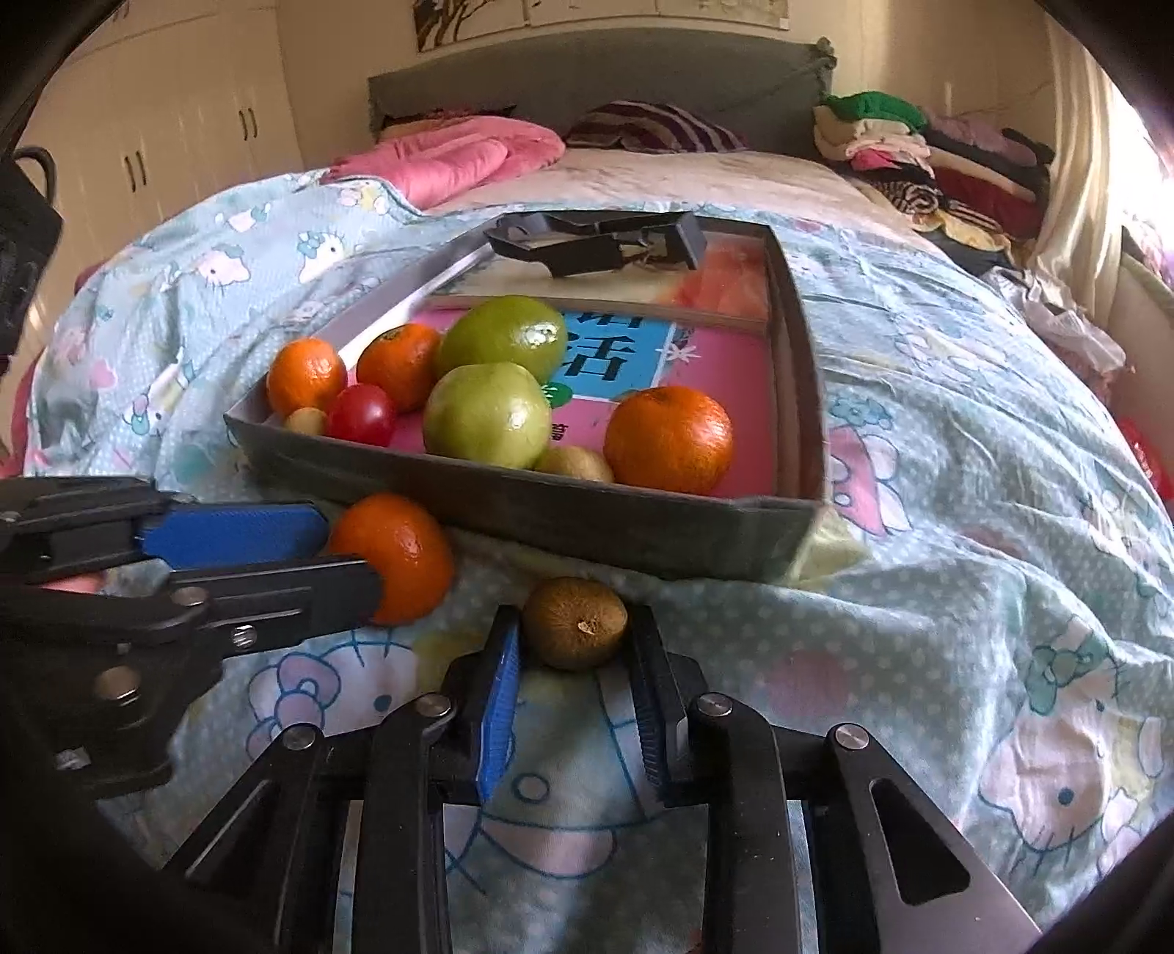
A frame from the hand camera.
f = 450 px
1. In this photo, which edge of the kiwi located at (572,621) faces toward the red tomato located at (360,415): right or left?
Left
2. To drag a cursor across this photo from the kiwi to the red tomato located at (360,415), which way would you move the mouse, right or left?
Left
